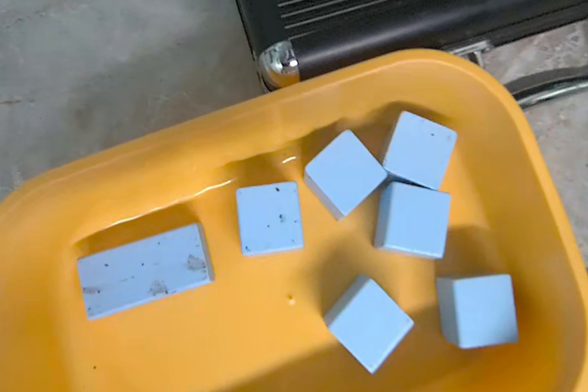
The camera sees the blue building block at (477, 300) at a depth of 24.5 cm.
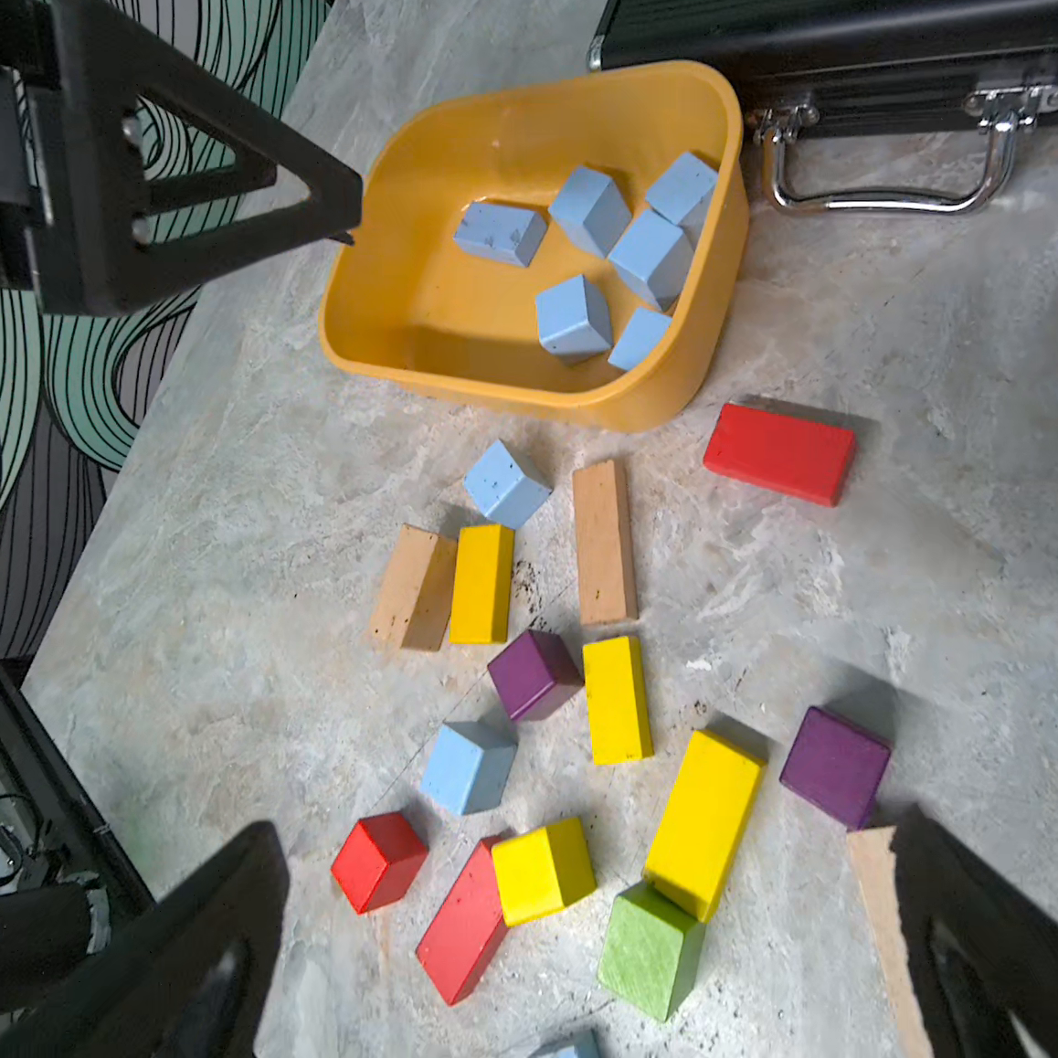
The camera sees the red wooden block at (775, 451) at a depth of 27.2 cm.
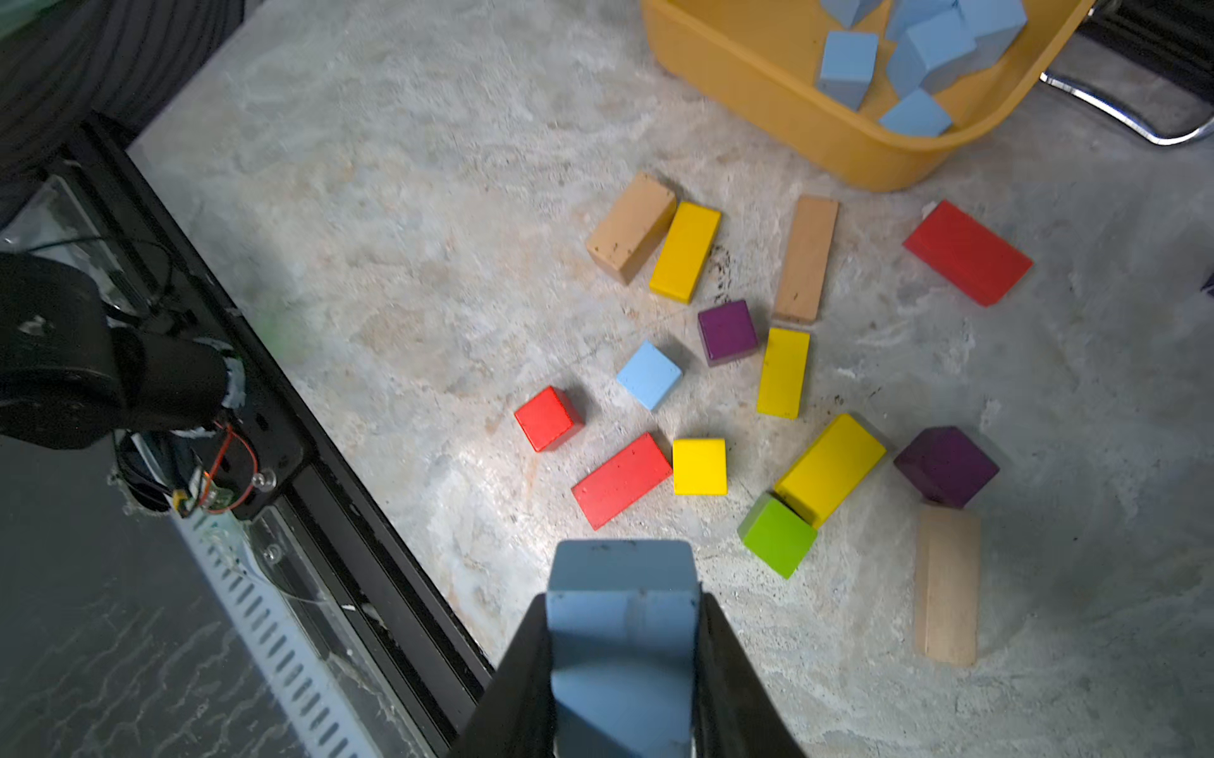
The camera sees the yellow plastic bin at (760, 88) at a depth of 25.4 cm.
